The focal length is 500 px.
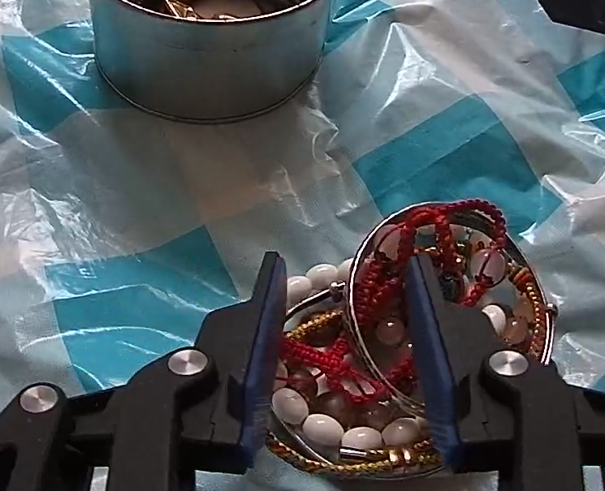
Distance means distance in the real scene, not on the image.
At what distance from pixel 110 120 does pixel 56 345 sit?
8.4 cm

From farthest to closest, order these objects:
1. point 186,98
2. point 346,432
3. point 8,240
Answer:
point 186,98 > point 8,240 > point 346,432

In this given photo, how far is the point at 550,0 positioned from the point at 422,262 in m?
0.088

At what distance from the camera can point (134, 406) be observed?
0.073 m

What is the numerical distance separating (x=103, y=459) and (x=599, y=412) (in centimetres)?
8.2

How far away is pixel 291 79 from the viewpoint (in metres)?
0.176

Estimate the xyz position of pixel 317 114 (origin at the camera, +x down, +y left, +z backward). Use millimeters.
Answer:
(-49, -6, -182)

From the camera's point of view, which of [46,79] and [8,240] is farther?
[46,79]

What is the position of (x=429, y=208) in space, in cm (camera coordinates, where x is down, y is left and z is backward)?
(-1.0, -3.5, -13.7)

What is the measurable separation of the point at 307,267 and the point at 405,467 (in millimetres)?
68

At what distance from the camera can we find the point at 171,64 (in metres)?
0.150

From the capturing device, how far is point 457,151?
0.168 meters

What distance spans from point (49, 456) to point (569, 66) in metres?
0.233

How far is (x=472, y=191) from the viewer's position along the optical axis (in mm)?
165

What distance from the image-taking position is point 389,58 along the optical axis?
188 mm

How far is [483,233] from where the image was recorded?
13.7 cm

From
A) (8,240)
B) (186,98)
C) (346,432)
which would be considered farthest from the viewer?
(186,98)

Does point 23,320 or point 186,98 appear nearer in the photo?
point 23,320

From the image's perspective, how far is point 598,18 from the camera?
0.369ft

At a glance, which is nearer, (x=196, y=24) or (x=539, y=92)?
(x=196, y=24)

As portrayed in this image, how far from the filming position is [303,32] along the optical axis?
0.155m

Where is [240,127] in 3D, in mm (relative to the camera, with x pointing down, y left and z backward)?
(-42, 22, -176)

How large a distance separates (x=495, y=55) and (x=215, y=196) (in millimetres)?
134
